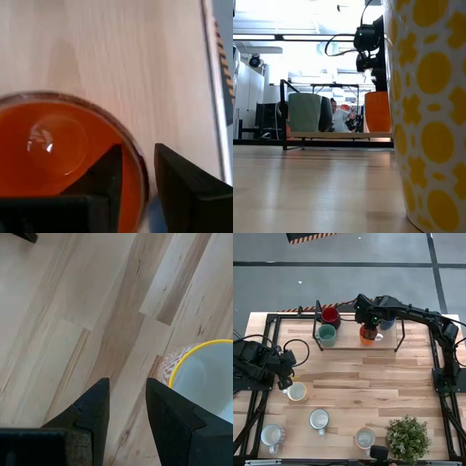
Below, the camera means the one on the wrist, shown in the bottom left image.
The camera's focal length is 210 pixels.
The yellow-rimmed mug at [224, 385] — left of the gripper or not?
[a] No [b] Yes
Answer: a
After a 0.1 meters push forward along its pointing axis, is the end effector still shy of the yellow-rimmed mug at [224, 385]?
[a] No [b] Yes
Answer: b
